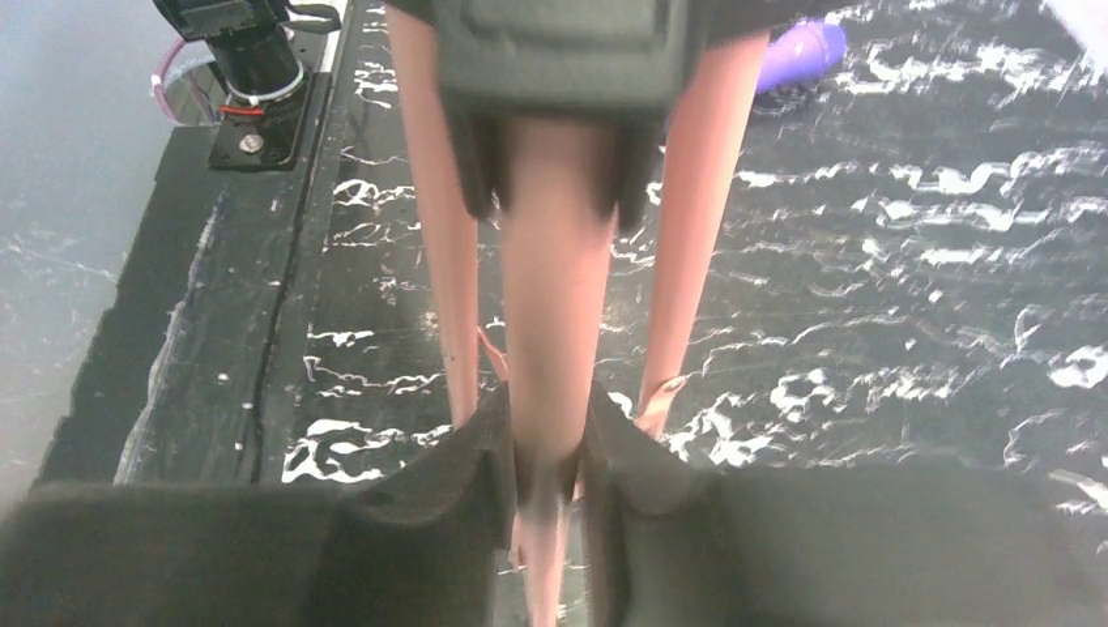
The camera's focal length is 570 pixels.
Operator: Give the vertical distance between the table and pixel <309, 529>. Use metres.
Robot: 0.310 m
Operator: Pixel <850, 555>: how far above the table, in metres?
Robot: 0.312 m
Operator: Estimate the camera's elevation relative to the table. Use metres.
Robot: 0.344 m
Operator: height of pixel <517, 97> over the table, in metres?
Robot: 0.306 m
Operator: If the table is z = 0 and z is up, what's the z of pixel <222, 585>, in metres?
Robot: 0.311 m
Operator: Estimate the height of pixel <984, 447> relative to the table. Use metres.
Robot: 0.000 m
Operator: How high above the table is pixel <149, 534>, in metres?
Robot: 0.310 m
